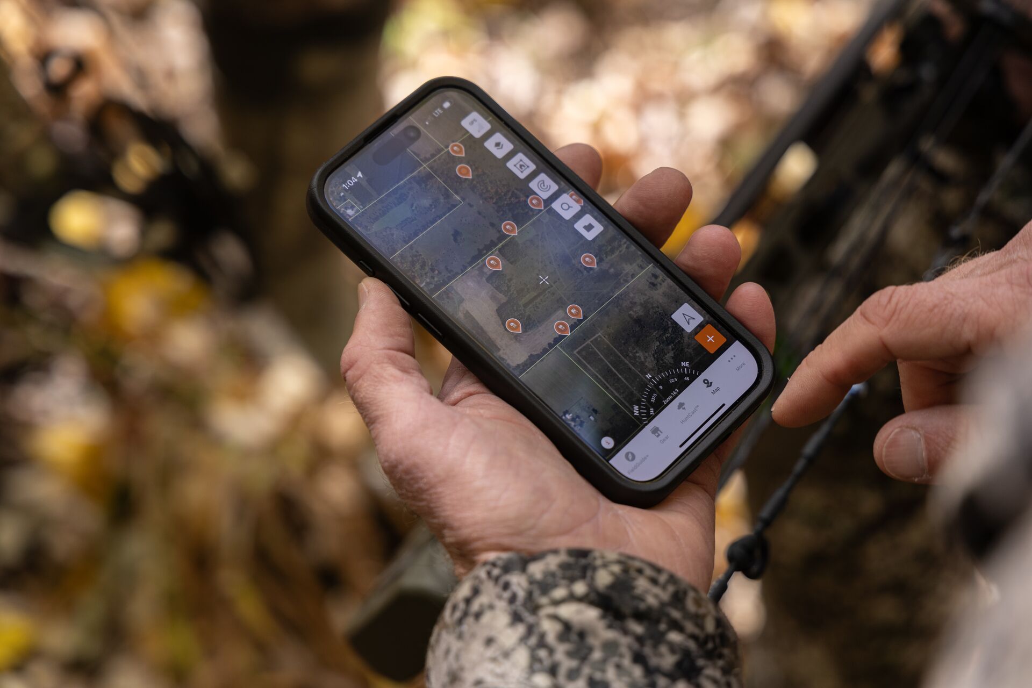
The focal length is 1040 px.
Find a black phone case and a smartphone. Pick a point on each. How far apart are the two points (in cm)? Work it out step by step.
Black phone case: at (496, 369), depth ≈ 30.0 cm
Smartphone: at (543, 288), depth ≈ 31.7 cm
Gap in the image plane ≈ 2.8 cm
Depth gap = 31.7 − 30.0 = 1.7 cm
Straight-line distance = √(gap in the image plane² + depth gap²) = √(2.8² + 1.7²) = 3.3 cm
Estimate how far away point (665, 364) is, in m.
0.31
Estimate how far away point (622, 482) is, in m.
0.29
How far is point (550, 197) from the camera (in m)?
0.33
